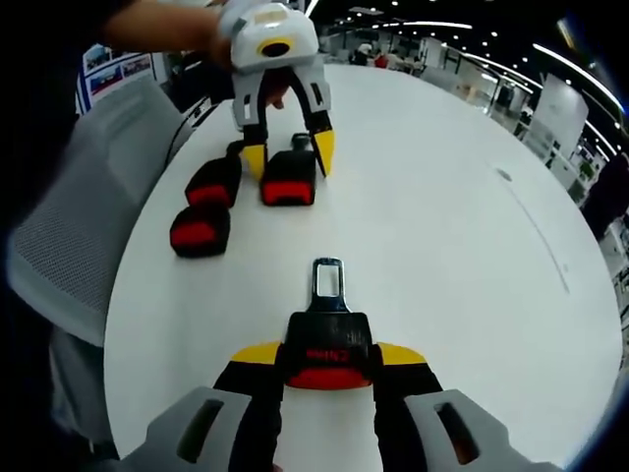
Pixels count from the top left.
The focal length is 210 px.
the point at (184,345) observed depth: 12 centimetres
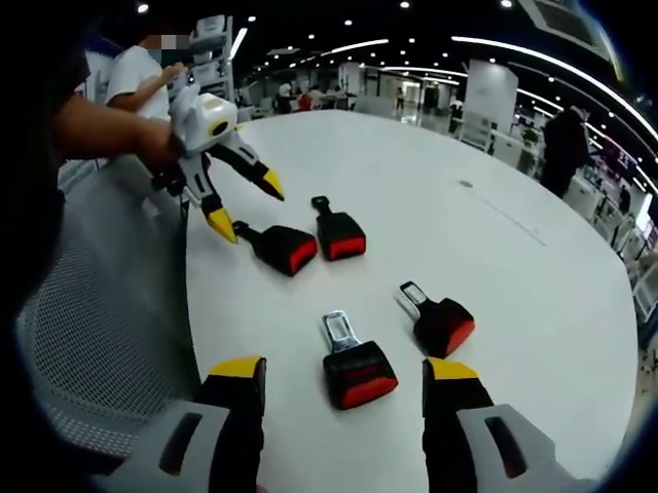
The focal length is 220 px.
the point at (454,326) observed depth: 17 centimetres
